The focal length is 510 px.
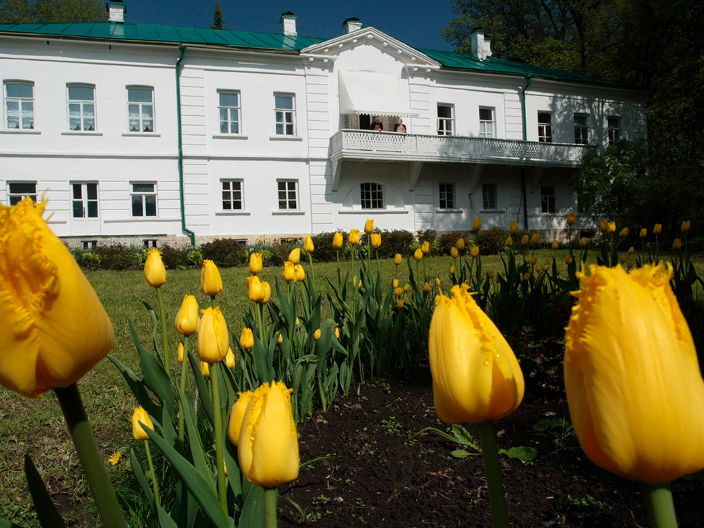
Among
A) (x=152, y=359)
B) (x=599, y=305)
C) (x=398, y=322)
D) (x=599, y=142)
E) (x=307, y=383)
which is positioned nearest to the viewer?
(x=599, y=305)

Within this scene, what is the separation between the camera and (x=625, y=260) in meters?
3.09

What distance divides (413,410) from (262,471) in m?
2.15

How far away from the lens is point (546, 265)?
3244 millimetres

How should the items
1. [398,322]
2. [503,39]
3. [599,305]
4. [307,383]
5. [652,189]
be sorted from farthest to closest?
[503,39] → [652,189] → [398,322] → [307,383] → [599,305]

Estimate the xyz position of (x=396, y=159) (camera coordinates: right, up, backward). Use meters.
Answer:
(1.58, 3.74, -18.18)

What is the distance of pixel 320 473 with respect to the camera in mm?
2149

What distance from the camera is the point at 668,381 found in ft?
1.41

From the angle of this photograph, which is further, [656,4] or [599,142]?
[599,142]

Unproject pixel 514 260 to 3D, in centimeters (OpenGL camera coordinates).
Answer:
(100, 2, -317)

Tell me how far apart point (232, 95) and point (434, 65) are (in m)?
7.72

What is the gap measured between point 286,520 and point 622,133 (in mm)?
25931

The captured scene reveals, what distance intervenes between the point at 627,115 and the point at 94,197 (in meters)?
22.5

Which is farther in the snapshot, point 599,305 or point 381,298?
point 381,298

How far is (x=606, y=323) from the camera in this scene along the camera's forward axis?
1.42 ft

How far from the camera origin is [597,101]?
22901 mm

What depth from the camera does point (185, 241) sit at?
16346 mm

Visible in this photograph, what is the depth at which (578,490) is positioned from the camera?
1870mm

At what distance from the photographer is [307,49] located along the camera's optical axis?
697 inches

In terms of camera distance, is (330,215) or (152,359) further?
(330,215)

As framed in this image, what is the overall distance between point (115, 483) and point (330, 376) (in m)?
1.15

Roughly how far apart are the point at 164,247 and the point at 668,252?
12.1 m

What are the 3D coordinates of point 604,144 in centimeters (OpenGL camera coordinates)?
(1125, 533, -2320)
